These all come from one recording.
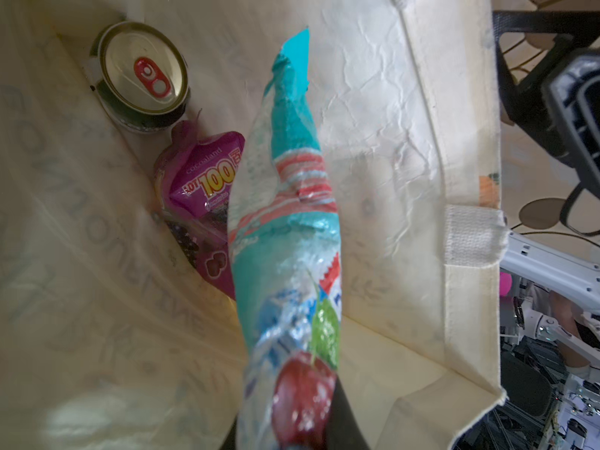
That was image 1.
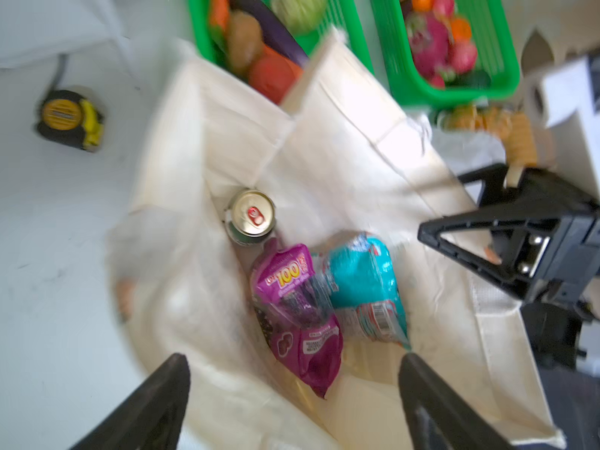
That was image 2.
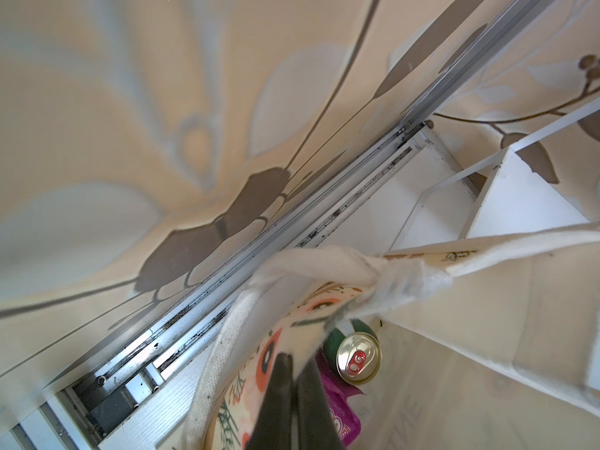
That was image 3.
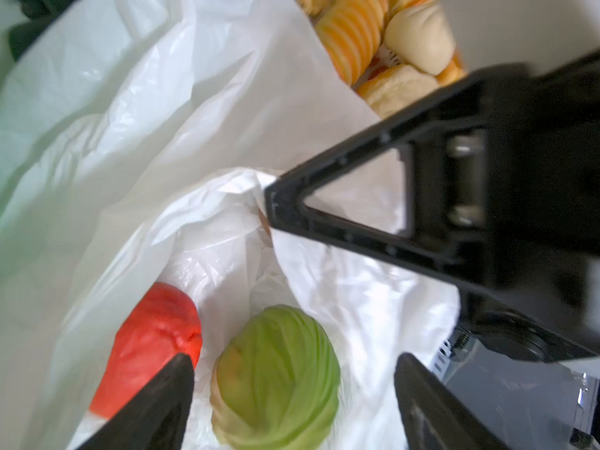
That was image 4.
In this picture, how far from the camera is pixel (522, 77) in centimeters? about 6.5 cm
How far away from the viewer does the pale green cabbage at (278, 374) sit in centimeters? about 15.8 cm
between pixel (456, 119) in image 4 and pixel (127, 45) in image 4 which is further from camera pixel (127, 45) in image 4
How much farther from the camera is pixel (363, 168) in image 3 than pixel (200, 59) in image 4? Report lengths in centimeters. 37.1 cm
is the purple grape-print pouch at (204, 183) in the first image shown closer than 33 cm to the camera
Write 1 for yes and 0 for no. 1
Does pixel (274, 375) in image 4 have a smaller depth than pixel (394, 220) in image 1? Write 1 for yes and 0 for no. 1
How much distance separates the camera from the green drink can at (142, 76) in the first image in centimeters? about 17.2 cm
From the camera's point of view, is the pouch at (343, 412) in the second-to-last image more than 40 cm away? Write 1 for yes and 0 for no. 0
